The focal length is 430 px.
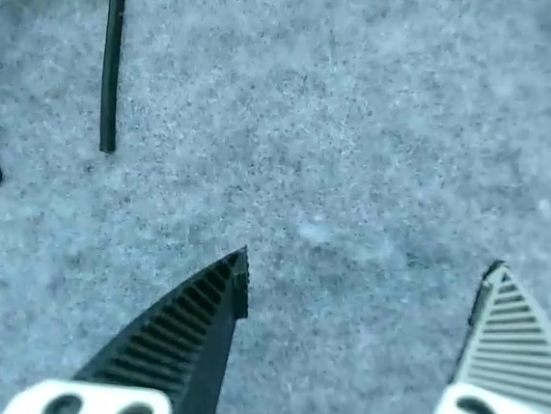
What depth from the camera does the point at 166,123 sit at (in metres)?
0.14

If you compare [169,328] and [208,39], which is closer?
[169,328]

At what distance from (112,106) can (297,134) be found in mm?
60

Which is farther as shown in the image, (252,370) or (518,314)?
(252,370)

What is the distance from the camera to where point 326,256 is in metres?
0.13

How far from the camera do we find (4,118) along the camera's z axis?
145 mm

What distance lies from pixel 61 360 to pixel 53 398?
0.250 feet

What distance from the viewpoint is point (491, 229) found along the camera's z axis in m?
0.13

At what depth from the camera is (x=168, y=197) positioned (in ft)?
0.45

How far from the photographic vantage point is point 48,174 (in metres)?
0.14

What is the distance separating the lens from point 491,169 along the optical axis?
12.8cm

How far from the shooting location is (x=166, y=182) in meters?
0.14

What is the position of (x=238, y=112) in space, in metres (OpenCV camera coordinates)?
(-0.011, -0.030, 0.136)

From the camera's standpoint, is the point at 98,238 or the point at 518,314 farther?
the point at 98,238

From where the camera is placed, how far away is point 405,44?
0.431 ft

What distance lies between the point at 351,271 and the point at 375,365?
0.092ft

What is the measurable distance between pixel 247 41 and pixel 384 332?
98mm

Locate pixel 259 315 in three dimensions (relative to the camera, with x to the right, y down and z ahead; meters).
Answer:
(-0.005, 0.033, 0.134)

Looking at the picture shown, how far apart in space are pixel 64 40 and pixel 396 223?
122 mm

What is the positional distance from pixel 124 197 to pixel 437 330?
10.4 centimetres

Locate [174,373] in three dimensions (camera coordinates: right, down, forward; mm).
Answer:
(-20, 33, 86)
